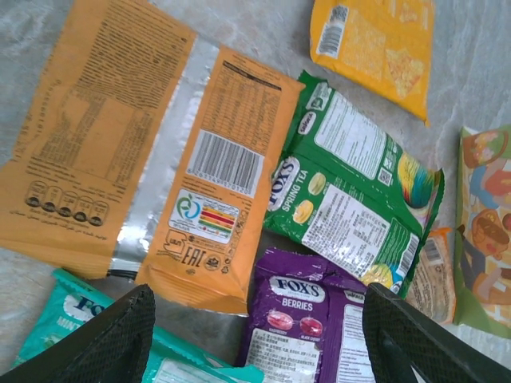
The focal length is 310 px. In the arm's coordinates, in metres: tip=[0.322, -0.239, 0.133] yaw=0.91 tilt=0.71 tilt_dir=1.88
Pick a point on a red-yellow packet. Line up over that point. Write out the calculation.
Red-yellow packet: at (373, 41)
Where the gripper would land: (188, 264)
Gap right in the picture: about 0.157 m
Gap up in the picture: about 0.175 m
Picture right, in the arm's axes = (cos(yaw), sin(yaw)) = (cos(0.91), sin(0.91)) = (0.614, 0.790)
Picture up, in the arm's axes = (-sin(yaw), cos(yaw)) = (-0.790, 0.614)
Move = gap right * picture right + gap up * picture up = 0.157 * (0.614, 0.790) + 0.175 * (-0.790, 0.614) = (-0.042, 0.231) m
New position = tip + move = (0.322, -0.239) + (-0.042, 0.231) = (0.280, -0.008) m
Length of the move = sqrt((-0.042)^2 + 0.231^2) = 0.235 m
Lined up before moving (within 0.02 m)? 0.235 >= 0.02, so no
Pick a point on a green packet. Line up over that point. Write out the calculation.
Green packet: at (354, 199)
Where the gripper would land: (188, 264)
Gap right in the picture: about 0.123 m
Gap up in the picture: about 0.040 m
Picture right, in the arm's axes = (cos(yaw), sin(yaw)) = (cos(0.91), sin(0.91)) = (0.614, 0.790)
Picture up, in the arm's axes = (-sin(yaw), cos(yaw)) = (-0.790, 0.614)
Move = gap right * picture right + gap up * picture up = 0.123 * (0.614, 0.790) + 0.040 * (-0.790, 0.614) = (0.044, 0.122) m
New position = tip + move = (0.322, -0.239) + (0.044, 0.122) = (0.366, -0.117) m
Length of the move = sqrt(0.044^2 + 0.122^2) = 0.130 m
Lined up before moving (within 0.02 m)? 0.130 >= 0.02, so no
